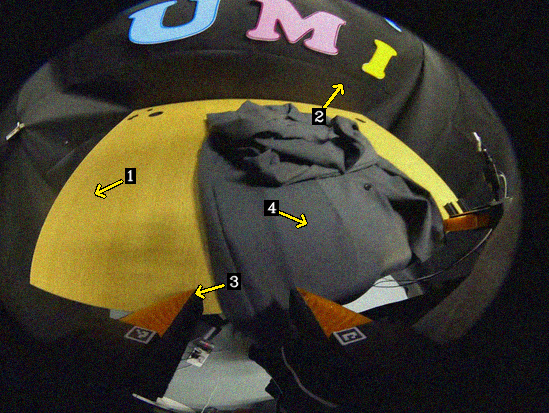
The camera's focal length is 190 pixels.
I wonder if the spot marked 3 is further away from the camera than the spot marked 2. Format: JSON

{"estimate": false}

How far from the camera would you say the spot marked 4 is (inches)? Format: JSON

{"estimate_in": 8.5}

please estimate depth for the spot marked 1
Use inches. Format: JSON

{"estimate_in": 7.7}

